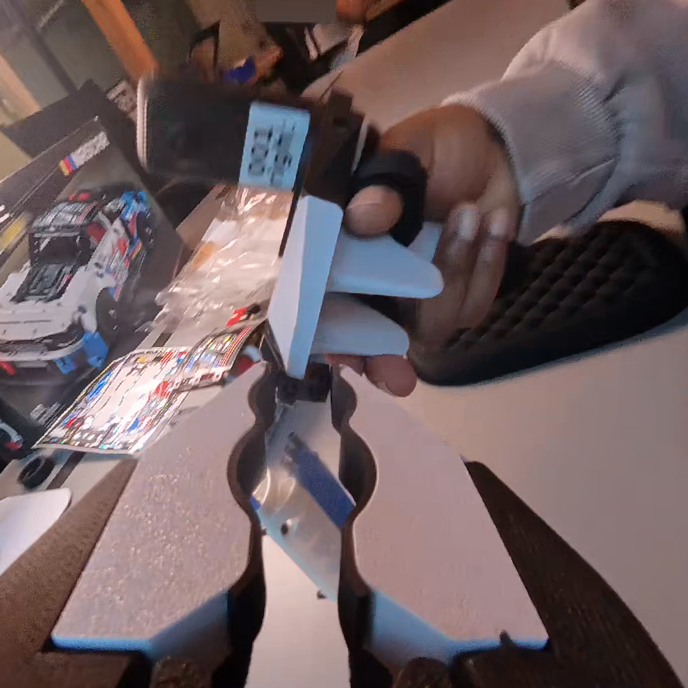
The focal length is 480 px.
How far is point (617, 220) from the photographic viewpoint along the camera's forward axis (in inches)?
15.18

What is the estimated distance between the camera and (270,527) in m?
0.203

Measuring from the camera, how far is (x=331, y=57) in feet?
9.492

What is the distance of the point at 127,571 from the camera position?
65 millimetres

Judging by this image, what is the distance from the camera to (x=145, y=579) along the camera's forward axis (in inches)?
2.54

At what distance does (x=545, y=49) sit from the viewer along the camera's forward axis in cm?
28.6

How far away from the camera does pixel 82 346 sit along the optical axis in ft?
2.112

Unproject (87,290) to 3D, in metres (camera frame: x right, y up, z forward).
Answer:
(-0.364, 0.067, 0.660)

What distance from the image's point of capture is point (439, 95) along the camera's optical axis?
86.4 centimetres

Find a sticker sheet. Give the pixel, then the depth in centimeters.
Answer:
(129,399), 54.3 centimeters

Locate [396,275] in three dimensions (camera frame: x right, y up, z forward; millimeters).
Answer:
(17, 22, 181)
